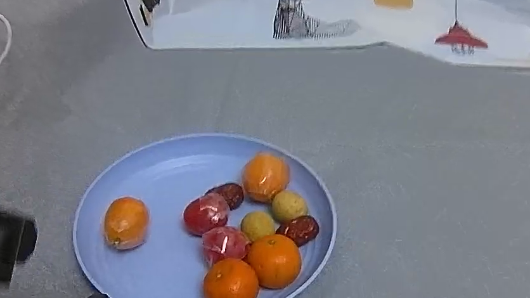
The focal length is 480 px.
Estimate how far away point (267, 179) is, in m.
0.370
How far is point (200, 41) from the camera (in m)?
0.611
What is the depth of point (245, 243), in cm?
32.6
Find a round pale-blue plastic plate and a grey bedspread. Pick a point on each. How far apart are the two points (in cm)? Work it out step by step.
Round pale-blue plastic plate: pixel (149, 183), depth: about 38.9 cm
Grey bedspread: pixel (497, 208), depth: about 38.4 cm
Offset across the image: about 30.2 cm
Depth offset = 38.9 - 38.4 = 0.5 cm
Total distance = sqrt(offset across the image^2 + depth offset^2) = sqrt(30.2^2 + 0.5^2) = 30.2 cm
